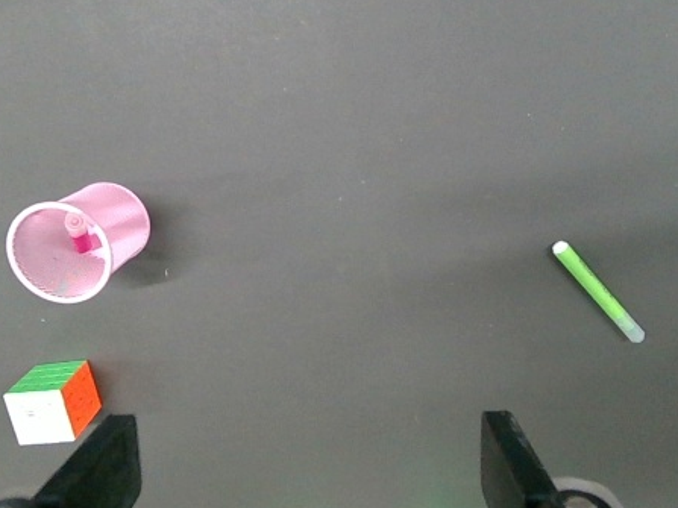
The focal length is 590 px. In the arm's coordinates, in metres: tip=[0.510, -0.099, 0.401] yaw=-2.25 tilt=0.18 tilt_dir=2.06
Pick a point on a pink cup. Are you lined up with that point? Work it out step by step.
Pink cup: pixel (65, 270)
Spot straight below the gripper: (367, 185)
Error right in the image ≈ -0.274 m
Error up in the image ≈ -0.065 m
Image right, in the arm's axes = (cos(yaw), sin(yaw)) = (cos(-2.25), sin(-2.25)) = (-0.628, -0.778)
Image up, in the arm's axes = (-sin(yaw), cos(yaw)) = (0.778, -0.628)
Move = error right × image right + error up × image up = -0.274 × (-0.628, -0.778) + (-0.065) × (0.778, -0.628) = (0.122, 0.254) m
Goal = tip + move = (0.510, -0.099) + (0.122, 0.254) = (0.632, 0.155) m
Length of the move = √(0.122² + 0.254²) = 0.282 m
Lined up (within 0.02 m)? 0.282 ≥ 0.02, so no
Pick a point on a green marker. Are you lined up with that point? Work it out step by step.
Green marker: pixel (565, 252)
Spot straight below the gripper: (367, 185)
Error right in the image ≈ 0.185 m
Error up in the image ≈ -0.064 m
Image right, in the arm's axes = (cos(yaw), sin(yaw)) = (cos(-2.25), sin(-2.25)) = (-0.628, -0.778)
Image up, in the arm's axes = (-sin(yaw), cos(yaw)) = (0.778, -0.628)
Move = error right × image right + error up × image up = 0.185 × (-0.628, -0.778) + (-0.064) × (0.778, -0.628) = (-0.166, -0.104) m
Goal = tip + move = (0.510, -0.099) + (-0.166, -0.104) = (0.344, -0.203) m
Length of the move = √((-0.166)² + (-0.104)²) = 0.196 m
Lined up (within 0.02 m)? 0.196 ≥ 0.02, so no
